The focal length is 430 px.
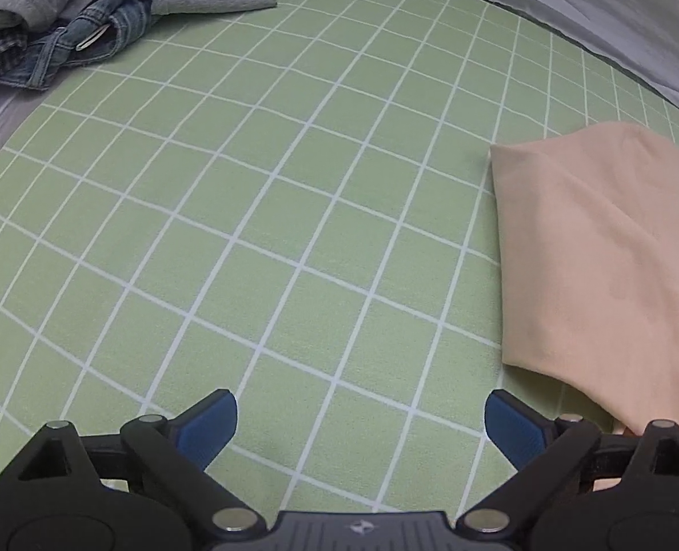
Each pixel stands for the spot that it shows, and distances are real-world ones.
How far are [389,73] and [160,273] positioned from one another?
0.703 ft

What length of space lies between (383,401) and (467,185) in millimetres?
141

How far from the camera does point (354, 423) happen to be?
0.185 meters

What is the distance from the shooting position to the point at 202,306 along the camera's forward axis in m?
0.202

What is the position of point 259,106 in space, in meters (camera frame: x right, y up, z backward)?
(-0.053, 0.112, -0.264)

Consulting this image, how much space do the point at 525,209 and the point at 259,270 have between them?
149mm

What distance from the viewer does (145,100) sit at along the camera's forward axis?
26.1cm

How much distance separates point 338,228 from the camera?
0.228 metres

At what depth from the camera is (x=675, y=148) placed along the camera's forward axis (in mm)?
314

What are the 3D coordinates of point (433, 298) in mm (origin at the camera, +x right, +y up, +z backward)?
(48, -12, -215)

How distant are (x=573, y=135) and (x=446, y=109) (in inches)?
4.31

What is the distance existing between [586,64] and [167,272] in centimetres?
43.0

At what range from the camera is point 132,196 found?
22.6 centimetres

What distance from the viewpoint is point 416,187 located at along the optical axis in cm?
24.6

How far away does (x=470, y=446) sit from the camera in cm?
18.4

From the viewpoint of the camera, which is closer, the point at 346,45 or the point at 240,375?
the point at 240,375

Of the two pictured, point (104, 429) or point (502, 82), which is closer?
point (104, 429)

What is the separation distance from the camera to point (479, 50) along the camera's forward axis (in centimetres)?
32.5

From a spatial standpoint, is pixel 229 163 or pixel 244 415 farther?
pixel 229 163

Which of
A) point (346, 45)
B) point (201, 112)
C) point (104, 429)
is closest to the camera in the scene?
point (104, 429)

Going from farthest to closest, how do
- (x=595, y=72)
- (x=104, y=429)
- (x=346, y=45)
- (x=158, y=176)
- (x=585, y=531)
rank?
1. (x=595, y=72)
2. (x=346, y=45)
3. (x=158, y=176)
4. (x=104, y=429)
5. (x=585, y=531)

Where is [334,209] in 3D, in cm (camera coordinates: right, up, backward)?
(-0.3, 3.6, -23.3)

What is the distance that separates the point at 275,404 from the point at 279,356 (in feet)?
0.074
